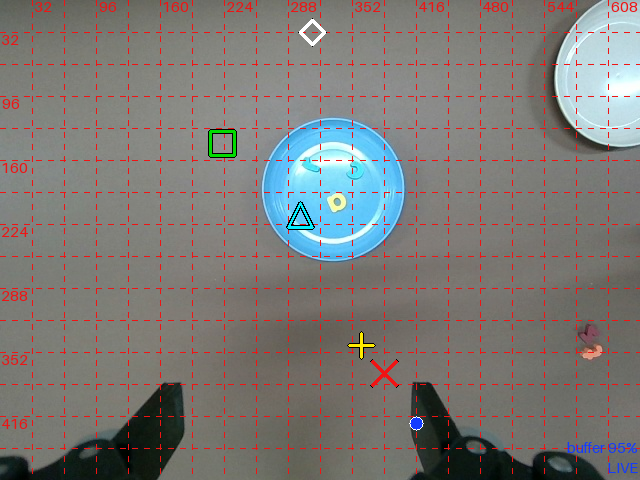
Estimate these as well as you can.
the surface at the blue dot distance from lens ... 140 mm
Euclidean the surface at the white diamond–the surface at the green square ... 198 mm
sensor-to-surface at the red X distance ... 598 mm
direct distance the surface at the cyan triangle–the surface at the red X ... 275 mm
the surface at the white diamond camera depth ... 533 mm
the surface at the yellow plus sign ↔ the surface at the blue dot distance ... 462 mm
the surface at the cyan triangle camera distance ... 561 mm
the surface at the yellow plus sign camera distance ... 592 mm
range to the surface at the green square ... 553 mm
